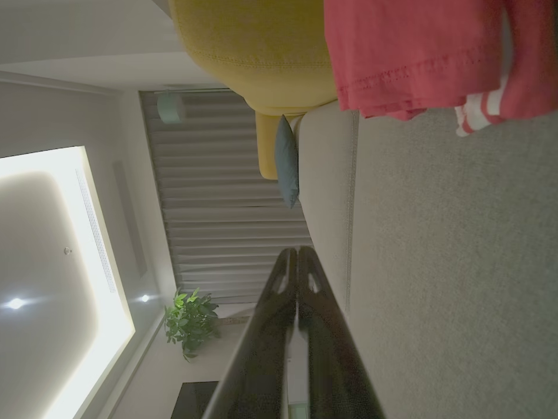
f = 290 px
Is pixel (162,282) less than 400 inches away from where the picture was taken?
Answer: Yes
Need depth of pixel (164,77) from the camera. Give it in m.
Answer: ~2.74 meters
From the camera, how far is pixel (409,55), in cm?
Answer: ~15 centimeters
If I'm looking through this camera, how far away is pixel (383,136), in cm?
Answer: ~29 centimeters
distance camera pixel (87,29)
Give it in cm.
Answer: ~170 centimeters
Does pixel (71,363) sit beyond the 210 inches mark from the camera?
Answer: No
